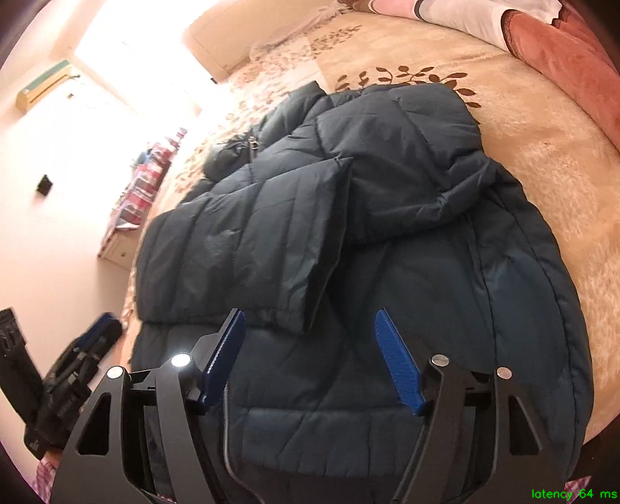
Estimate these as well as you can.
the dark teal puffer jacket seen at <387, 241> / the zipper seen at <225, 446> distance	21.5 cm
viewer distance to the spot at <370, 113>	19.7 cm
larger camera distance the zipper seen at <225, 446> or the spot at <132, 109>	the spot at <132, 109>
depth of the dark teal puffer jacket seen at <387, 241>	16.7 cm
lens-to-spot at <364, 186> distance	17.7 cm
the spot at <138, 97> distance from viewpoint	186.8 cm
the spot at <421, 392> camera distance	6.1 cm
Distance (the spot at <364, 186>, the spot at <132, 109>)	304.9 cm
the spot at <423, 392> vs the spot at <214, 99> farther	the spot at <214, 99>
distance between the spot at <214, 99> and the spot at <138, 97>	199.3 cm
